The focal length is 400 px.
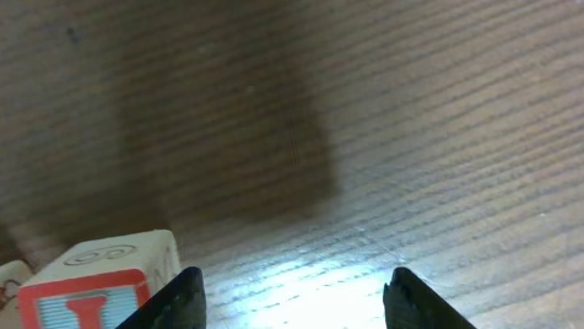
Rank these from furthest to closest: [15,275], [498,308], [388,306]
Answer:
[498,308], [15,275], [388,306]

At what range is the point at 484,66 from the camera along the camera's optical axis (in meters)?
0.12

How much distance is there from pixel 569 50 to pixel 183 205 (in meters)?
0.13

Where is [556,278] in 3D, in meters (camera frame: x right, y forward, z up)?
(0.090, 0.136, -0.039)

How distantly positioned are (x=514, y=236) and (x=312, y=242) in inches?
2.68

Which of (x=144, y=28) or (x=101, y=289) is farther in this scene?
(x=144, y=28)

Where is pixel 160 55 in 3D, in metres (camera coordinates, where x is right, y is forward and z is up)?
(-0.039, 0.116, 0.032)

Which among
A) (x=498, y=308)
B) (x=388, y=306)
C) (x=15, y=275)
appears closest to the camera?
(x=388, y=306)

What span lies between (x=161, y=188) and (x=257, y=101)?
39 mm

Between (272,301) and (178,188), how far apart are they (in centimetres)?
4.7

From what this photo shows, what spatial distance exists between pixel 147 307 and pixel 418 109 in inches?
3.69

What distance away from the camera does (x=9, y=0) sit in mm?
110

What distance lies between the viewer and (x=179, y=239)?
12.4 cm

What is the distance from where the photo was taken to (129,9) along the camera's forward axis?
0.11m

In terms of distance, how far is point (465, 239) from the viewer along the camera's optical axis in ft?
0.43

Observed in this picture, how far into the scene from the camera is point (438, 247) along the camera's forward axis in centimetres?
13.1

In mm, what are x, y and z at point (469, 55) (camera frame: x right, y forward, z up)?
(56, 123, 34)

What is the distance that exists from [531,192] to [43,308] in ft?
0.47

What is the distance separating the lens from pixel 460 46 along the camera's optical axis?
0.403ft

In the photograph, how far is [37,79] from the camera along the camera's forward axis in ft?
0.37

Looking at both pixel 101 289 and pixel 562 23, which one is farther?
pixel 562 23

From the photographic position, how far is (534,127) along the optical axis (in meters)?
0.13
